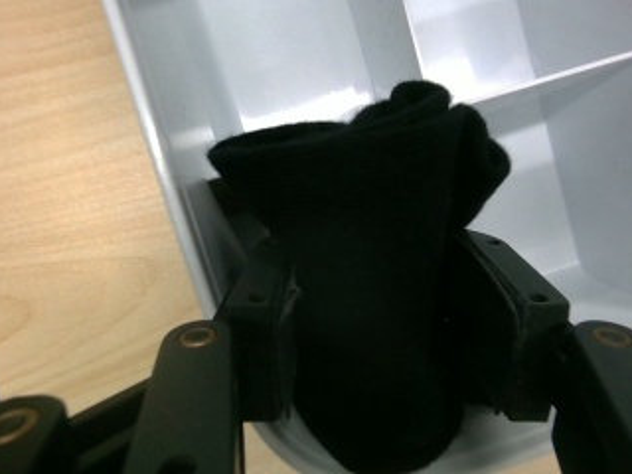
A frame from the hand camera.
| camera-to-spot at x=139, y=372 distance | 16.4 centimetres |
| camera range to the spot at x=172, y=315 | 16.3 centimetres |
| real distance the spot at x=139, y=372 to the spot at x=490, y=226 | 14.6 centimetres |
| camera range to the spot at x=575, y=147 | 14.7 centimetres |
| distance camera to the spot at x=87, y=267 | 15.9 centimetres |
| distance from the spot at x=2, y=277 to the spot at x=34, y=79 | 7.1 centimetres |
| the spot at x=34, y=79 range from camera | 15.1 centimetres |
